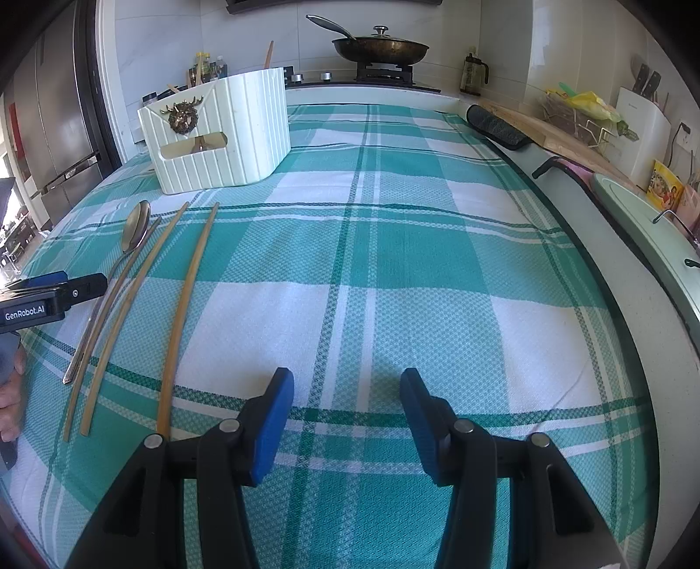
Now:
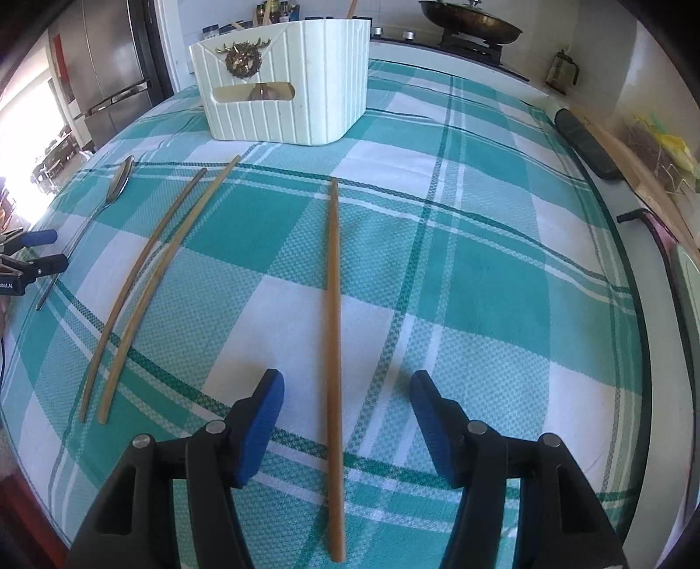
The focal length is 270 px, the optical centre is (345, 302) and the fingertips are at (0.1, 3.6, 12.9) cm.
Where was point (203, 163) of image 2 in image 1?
[158, 214]
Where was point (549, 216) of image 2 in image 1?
[466, 192]
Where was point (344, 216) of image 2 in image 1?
[279, 228]
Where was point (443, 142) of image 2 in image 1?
[360, 158]
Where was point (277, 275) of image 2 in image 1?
[228, 280]
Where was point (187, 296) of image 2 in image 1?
[155, 312]
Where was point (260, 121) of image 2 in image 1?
[202, 170]
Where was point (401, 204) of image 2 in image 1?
[326, 210]
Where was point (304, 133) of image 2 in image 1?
[240, 174]
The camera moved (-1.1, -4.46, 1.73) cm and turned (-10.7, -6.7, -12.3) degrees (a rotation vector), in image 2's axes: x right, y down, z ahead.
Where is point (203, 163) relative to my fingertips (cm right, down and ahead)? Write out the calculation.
Same point in image 1: (158, 214)
Lens distortion: too large to triangulate
Depth by eye ≈ 21.5 cm
Right of the camera ≈ -14.2 cm
Down from the camera ≈ -13.8 cm
From the fingertips = (right, down, depth) − fingertips = (-14.2, -13.8, 21.5) − (0.1, 3.6, 12.9) = (-14.3, -17.4, 8.6) cm
Between the fingers? no
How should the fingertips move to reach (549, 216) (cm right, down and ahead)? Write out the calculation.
Same point in image 1: (466, 192)
Lens distortion: too large to triangulate
Depth by eye ≈ 18.5 cm
Right of the camera ≈ 18.7 cm
Down from the camera ≈ -7.9 cm
From the fingertips = (right, down, depth) − fingertips = (18.7, -7.9, 18.5) − (0.1, 3.6, 12.9) = (18.6, -11.5, 5.6) cm
Between the fingers? no
